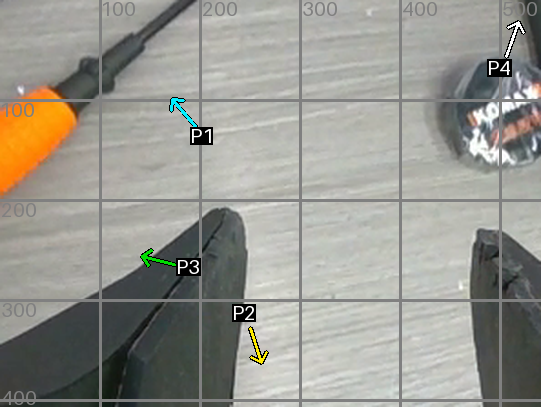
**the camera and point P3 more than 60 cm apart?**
nope

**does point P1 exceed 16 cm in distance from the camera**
yep

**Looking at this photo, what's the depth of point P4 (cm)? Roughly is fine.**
38 cm

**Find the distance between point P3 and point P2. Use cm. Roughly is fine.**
7 cm

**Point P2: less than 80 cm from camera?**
yep

